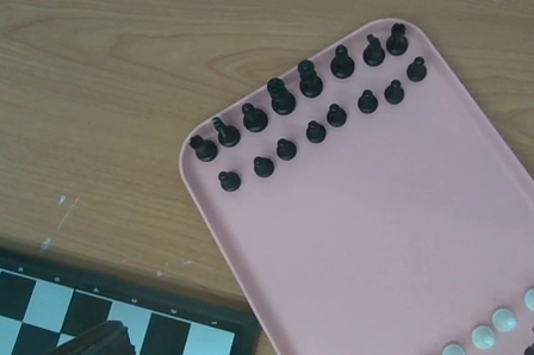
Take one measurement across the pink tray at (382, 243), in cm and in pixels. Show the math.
True size ≈ 22.2 cm
Opposite edges: (268, 335), (528, 176)
Size in pixels = √((528 − 268)² + (335 − 176)²) = 305 px
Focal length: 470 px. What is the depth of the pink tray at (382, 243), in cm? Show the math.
Distance = focal length × true size / size in pixels = 470 × 22.2 / 305 = 34.2 cm
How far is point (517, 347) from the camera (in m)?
0.325
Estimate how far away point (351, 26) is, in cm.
38.8
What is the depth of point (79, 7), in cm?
41.7
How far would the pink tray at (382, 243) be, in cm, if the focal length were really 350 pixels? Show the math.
Distance = focal length × true size / size in pixels = 350 × 22.2 / 305 = 25.5 cm
